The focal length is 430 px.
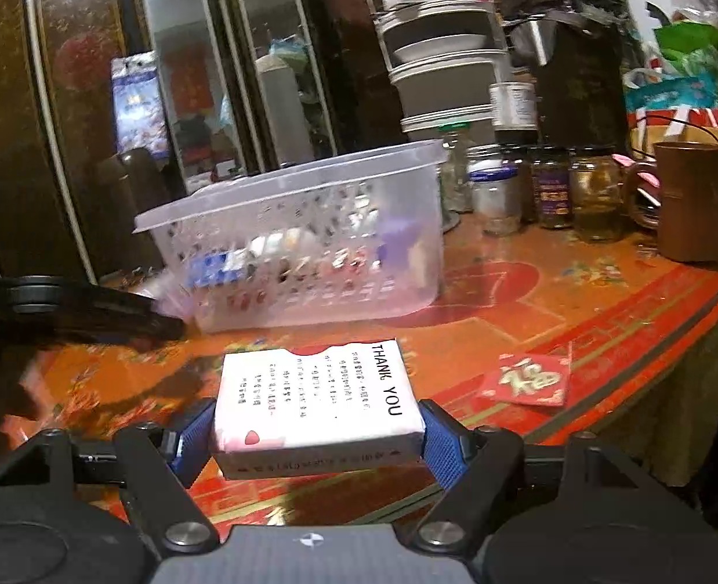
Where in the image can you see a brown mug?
(688,205)

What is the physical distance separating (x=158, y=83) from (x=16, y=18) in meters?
0.606

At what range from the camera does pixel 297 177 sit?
0.985 feet

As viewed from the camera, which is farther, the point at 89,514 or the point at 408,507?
the point at 408,507

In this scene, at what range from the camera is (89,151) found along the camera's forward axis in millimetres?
1094

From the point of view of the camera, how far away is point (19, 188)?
1.011m

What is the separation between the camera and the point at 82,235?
1146mm

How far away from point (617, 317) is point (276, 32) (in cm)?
140.8

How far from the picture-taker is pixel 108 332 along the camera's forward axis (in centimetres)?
20.5

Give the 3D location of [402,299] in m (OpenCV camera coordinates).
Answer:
(0.035, 0.006, 0.344)

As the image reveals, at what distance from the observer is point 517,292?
356mm

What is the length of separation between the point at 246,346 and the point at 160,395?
87 mm

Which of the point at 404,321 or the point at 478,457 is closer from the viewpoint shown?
the point at 478,457

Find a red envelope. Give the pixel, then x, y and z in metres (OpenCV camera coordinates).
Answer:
[525, 380], at (0.099, 0.051, 0.239)

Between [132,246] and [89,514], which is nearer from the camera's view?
[89,514]

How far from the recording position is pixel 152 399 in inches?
11.92

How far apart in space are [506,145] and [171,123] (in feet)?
3.467

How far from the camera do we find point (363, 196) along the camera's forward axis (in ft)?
1.003

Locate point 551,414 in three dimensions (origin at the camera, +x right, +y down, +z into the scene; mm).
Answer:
(104, 64, 208)
